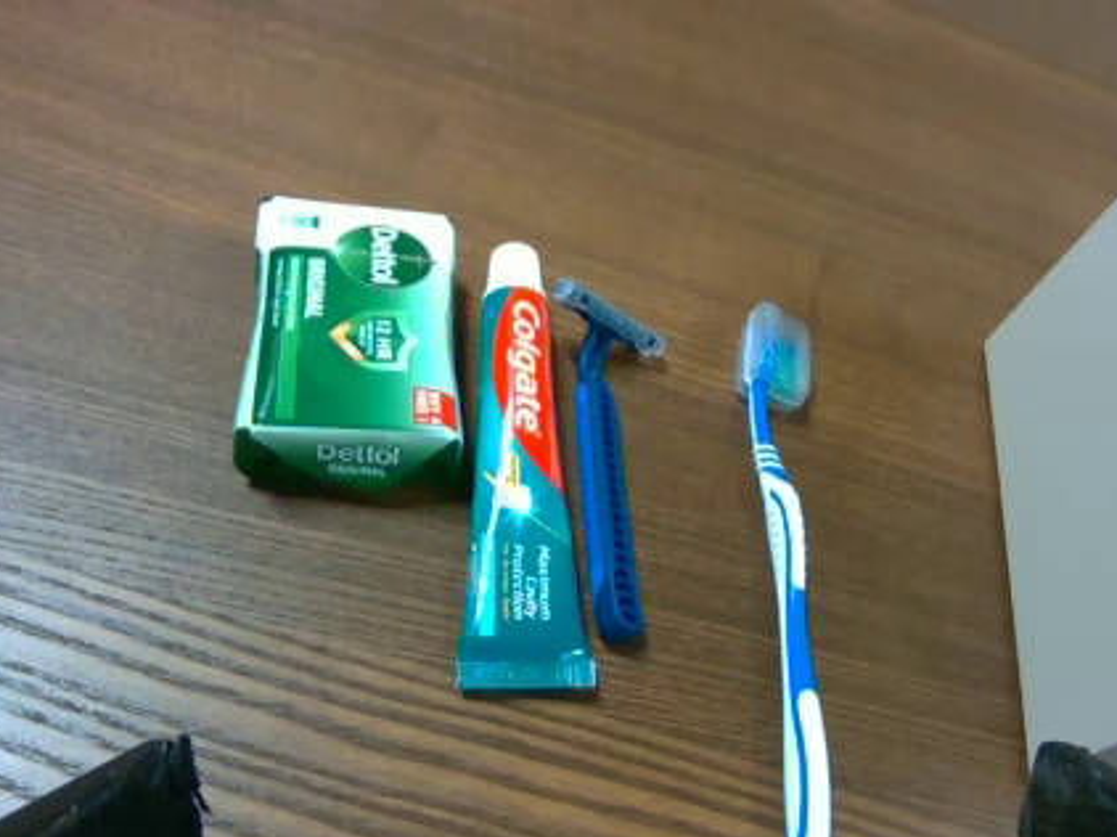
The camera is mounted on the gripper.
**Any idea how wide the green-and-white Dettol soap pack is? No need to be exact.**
5 centimeters.

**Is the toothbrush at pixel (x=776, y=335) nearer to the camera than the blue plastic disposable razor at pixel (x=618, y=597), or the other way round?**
The blue plastic disposable razor.

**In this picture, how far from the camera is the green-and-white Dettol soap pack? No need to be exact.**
21 centimeters.

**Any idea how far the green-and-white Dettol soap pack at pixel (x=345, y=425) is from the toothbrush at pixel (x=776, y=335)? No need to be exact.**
15 centimeters.

